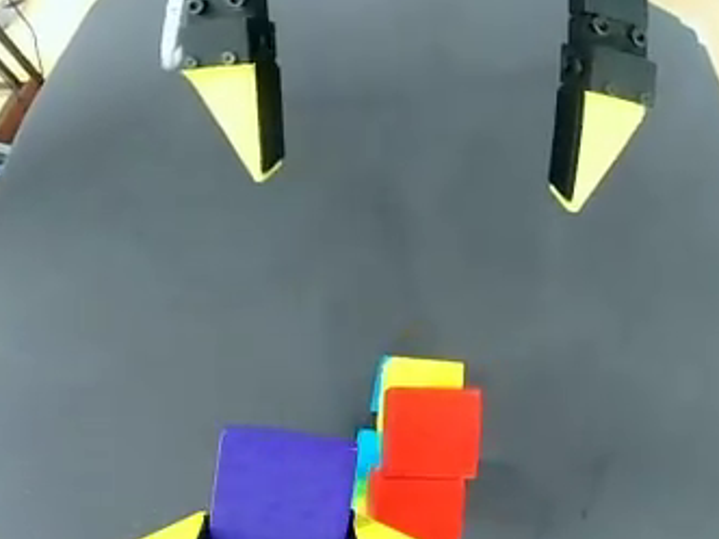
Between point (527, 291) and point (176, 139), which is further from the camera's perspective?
point (176, 139)

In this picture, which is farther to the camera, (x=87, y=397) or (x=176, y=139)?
(x=176, y=139)

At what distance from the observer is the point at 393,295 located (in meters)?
0.277

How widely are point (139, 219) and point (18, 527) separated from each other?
23.8cm

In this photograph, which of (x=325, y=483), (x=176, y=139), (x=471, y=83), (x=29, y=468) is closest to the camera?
(x=325, y=483)

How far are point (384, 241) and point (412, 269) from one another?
0.025 m

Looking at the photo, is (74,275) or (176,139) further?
(176,139)

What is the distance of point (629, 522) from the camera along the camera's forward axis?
23.7cm

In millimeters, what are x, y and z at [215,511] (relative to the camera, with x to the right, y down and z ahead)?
(-29, 49, 80)

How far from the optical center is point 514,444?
252 millimetres

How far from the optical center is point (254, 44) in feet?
0.369

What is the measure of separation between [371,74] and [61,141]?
0.821ft

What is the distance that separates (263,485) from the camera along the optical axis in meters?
0.083

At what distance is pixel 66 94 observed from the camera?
0.324m

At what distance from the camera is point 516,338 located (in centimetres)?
27.3

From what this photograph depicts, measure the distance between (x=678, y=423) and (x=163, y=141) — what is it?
42.5 centimetres

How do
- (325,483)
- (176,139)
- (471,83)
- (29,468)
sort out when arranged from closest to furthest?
(325,483) → (29,468) → (176,139) → (471,83)

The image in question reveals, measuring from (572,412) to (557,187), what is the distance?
18.9 cm

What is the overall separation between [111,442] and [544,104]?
39.8cm

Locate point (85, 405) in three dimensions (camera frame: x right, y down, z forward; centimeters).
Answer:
(-17.4, 8.3, 24.5)

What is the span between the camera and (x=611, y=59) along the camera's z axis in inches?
3.92

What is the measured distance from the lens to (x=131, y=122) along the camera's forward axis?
312 mm

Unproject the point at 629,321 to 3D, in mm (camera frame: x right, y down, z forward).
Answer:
(190, 27, 281)
